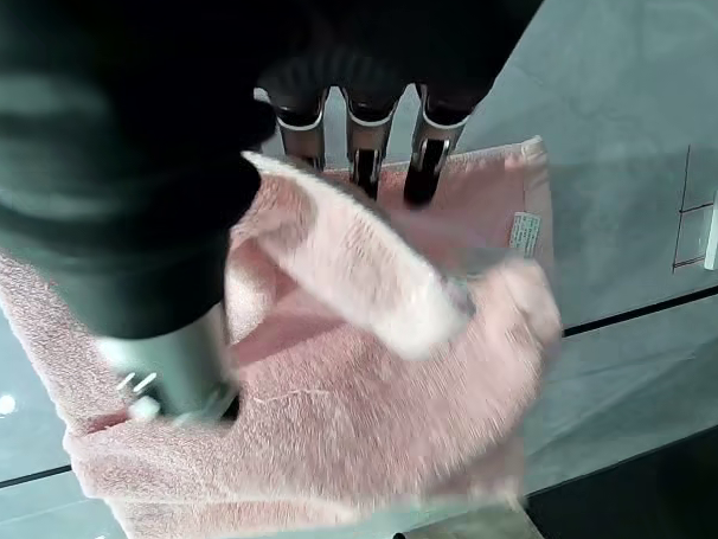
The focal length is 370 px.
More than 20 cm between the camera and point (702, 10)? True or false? true
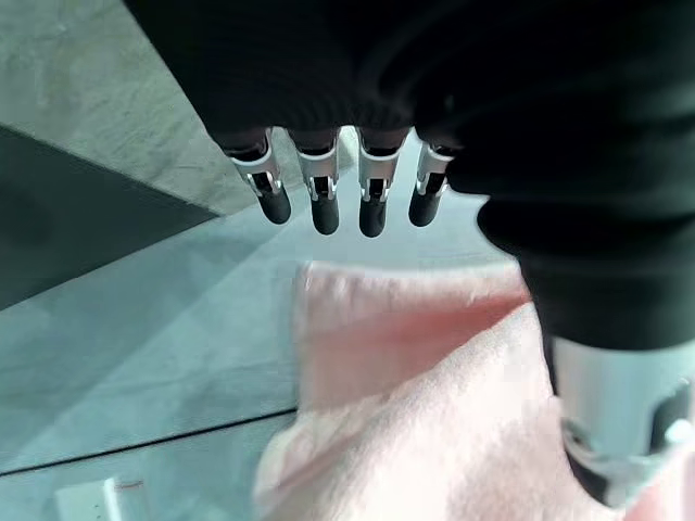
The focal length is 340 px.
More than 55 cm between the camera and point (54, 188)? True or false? false
